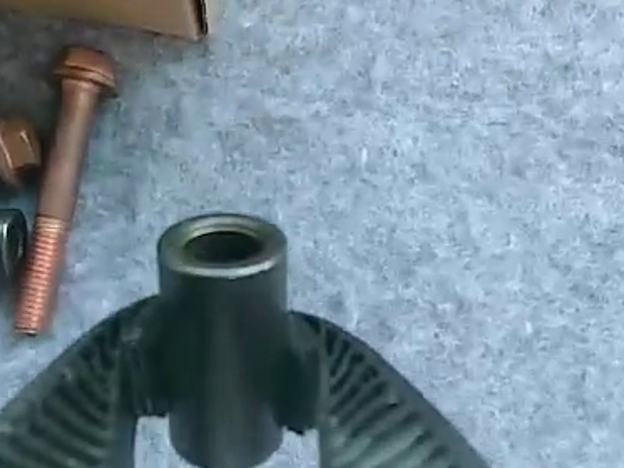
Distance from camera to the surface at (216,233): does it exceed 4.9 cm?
Yep
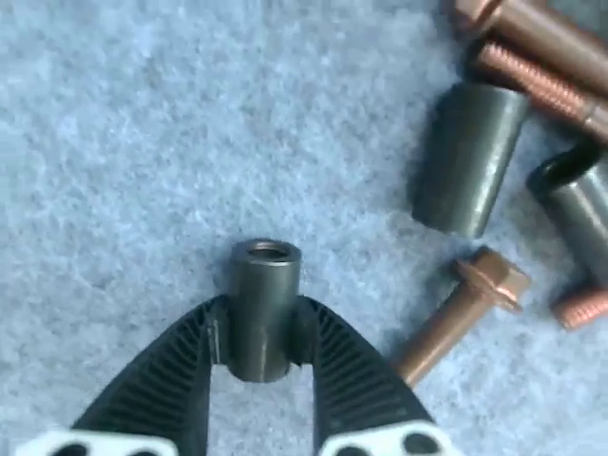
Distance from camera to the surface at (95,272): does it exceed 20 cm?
Nope
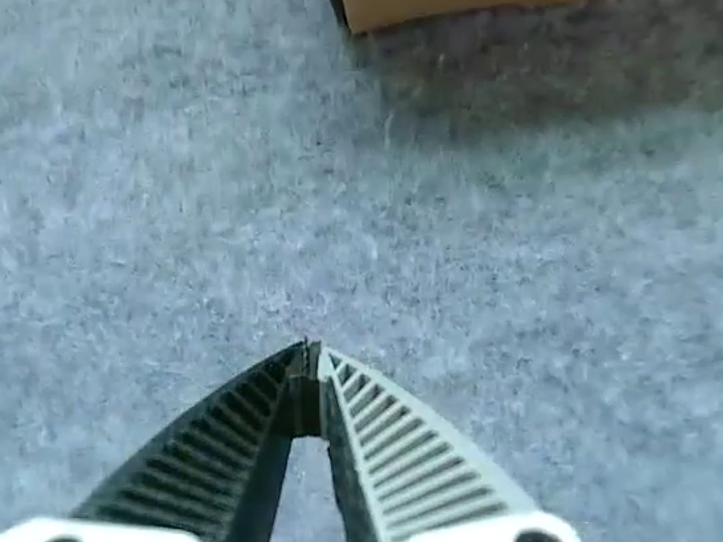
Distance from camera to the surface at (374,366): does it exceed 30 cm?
Nope
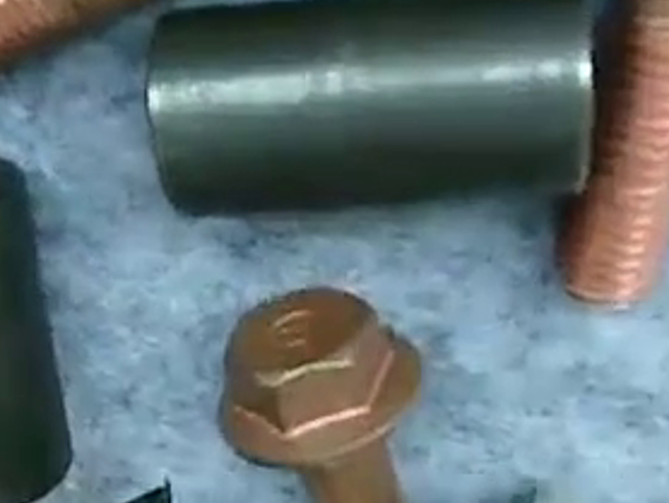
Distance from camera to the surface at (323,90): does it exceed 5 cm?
Yep
